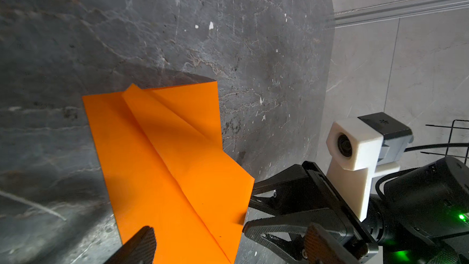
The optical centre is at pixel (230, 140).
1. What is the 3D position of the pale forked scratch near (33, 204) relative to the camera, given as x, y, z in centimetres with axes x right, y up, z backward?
(-8.1, -2.7, -7.4)
